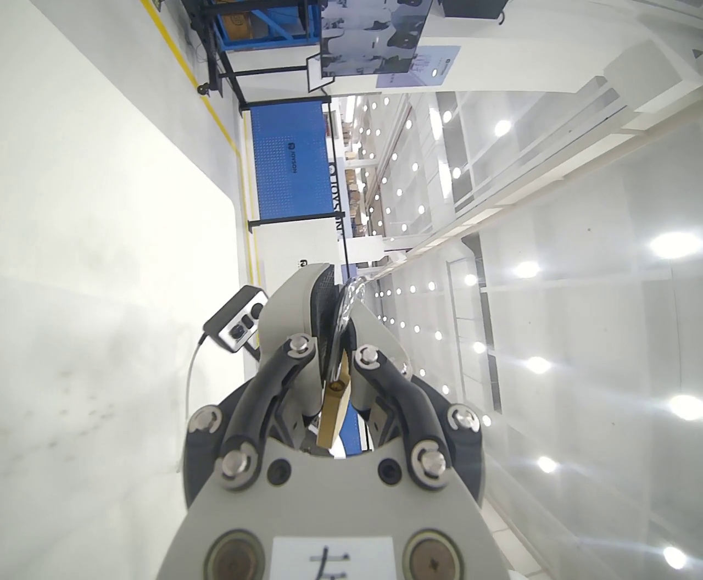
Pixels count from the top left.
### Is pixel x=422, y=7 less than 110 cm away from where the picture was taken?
nope

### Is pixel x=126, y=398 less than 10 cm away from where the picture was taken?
nope

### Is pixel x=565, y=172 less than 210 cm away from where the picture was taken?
nope

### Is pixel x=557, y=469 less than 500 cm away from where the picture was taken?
nope

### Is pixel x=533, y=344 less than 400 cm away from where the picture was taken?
nope

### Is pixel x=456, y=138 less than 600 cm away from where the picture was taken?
nope

